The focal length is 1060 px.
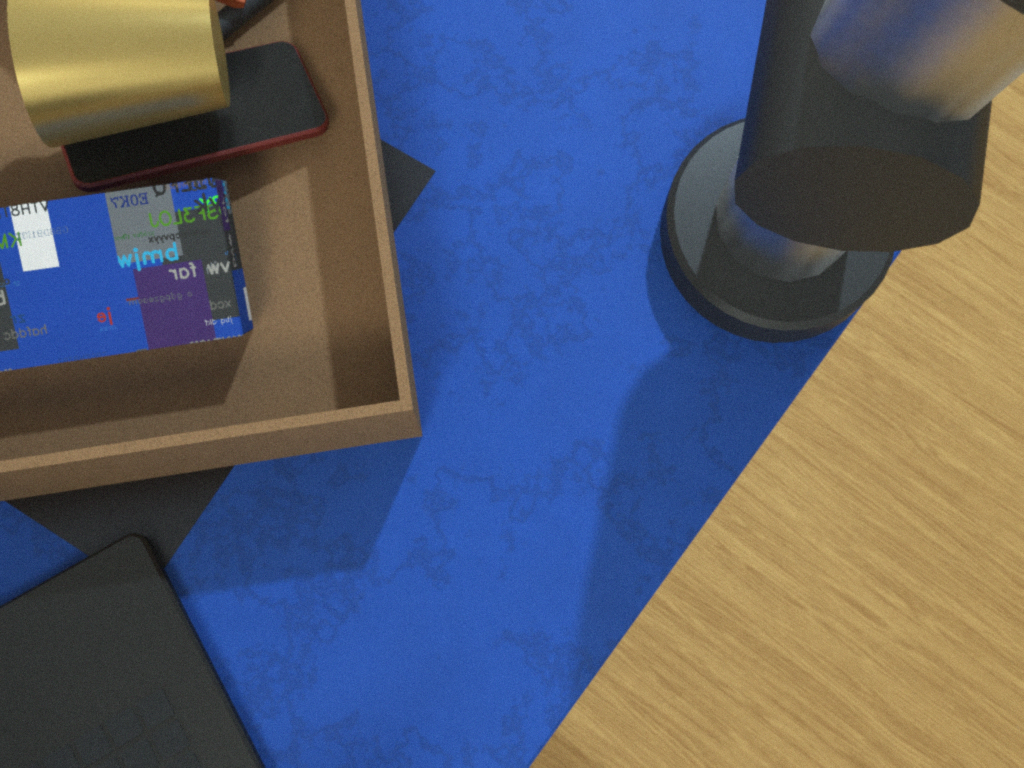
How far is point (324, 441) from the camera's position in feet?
2.00

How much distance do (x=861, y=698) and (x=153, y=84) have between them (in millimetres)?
1093

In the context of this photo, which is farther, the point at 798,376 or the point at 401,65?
the point at 401,65

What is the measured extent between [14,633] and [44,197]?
269 millimetres

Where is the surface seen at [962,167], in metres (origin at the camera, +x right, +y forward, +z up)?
(0.187, 0.439, 0.090)

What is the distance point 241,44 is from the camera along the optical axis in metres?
0.70

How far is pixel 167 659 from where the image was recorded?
1.954 feet

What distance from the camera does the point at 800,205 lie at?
0.49 m

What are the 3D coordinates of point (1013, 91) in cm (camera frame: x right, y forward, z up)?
(70.6, 149.0, 41.2)

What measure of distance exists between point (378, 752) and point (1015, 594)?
101.4cm

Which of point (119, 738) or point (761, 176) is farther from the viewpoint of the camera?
point (119, 738)

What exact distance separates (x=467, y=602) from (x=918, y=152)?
34.7cm

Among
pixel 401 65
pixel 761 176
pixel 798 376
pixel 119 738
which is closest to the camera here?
pixel 761 176

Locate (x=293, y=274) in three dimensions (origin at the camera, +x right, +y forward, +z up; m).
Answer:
(-0.136, 0.660, 0.068)

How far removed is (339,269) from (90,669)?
0.27 m

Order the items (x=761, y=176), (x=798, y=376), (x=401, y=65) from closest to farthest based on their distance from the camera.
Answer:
(x=761, y=176) → (x=798, y=376) → (x=401, y=65)

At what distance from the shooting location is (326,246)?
2.182ft

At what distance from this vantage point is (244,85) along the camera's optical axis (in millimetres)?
669

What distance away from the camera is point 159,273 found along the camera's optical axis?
23.86 inches

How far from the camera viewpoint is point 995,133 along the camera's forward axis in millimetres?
1474

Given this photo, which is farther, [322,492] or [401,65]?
[401,65]

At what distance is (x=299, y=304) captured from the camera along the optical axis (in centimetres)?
65.6

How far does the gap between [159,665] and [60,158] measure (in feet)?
1.07
